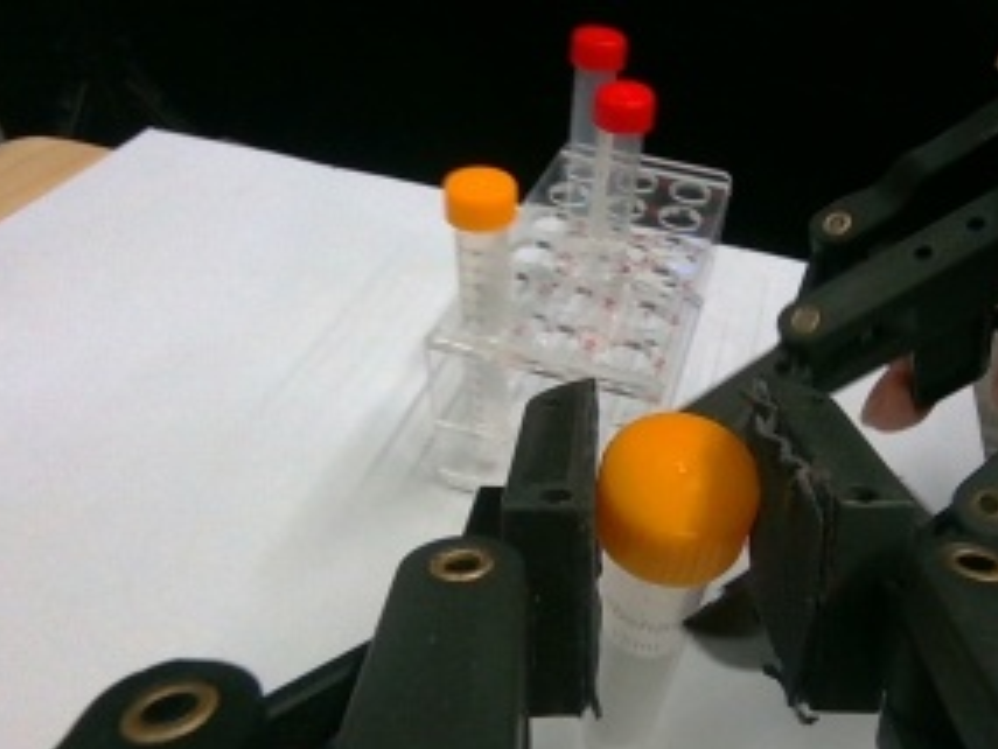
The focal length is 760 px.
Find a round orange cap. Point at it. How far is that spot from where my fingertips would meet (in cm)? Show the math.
Where the fingertips would meet: pixel (667, 471), depth ≈ 11.4 cm
Round orange cap: pixel (481, 190), depth ≈ 21.9 cm
Forward = object depth - fingertip depth = 21.9 - 11.4 = 10.5 cm
Right of the fingertips ≈ -4.4 cm
Down from the fingertips ≈ -7.4 cm
Straight-line distance = √(forward² + right² + down²) = √(10.5² + (-4.4)² + (-7.4)²) = 13.6 cm
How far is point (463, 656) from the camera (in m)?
0.06
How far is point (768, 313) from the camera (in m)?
0.40
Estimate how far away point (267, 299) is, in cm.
36.7
